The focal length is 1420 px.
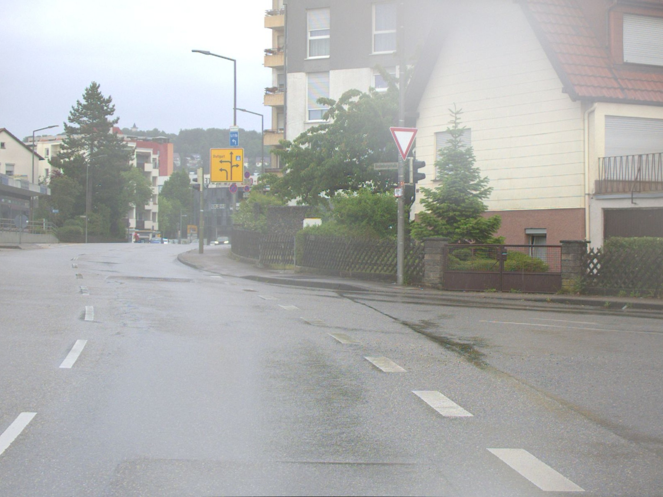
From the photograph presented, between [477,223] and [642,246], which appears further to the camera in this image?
[477,223]

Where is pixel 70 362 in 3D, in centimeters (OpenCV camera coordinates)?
(-266, 115, 1440)

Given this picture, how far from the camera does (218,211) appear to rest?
62325mm

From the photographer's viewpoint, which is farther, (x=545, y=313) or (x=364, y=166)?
(x=364, y=166)

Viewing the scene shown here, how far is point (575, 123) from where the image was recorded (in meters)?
33.3

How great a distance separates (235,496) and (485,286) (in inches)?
909

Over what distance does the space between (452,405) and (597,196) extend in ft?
71.6

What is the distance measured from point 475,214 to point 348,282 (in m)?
3.32

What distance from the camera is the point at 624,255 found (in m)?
28.5

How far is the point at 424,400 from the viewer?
12.1 meters

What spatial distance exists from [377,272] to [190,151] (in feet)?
98.8

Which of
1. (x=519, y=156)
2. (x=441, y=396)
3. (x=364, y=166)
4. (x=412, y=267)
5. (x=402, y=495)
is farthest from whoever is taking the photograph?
(x=364, y=166)

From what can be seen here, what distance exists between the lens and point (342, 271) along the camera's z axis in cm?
3407

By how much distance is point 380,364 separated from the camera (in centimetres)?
1484

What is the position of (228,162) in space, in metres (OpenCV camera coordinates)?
(-4.55, -3.75, 62.41)

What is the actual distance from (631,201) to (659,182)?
65.1 inches

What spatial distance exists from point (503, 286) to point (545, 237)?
16.4 feet

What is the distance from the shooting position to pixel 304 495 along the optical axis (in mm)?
7871

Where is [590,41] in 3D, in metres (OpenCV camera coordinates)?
(6.15, -4.89, 33.73)

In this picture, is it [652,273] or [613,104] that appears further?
[613,104]

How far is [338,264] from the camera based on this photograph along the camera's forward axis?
3468 cm

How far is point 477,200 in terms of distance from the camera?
105 feet

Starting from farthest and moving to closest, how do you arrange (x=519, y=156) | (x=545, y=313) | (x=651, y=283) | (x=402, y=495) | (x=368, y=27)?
(x=368, y=27)
(x=519, y=156)
(x=651, y=283)
(x=545, y=313)
(x=402, y=495)
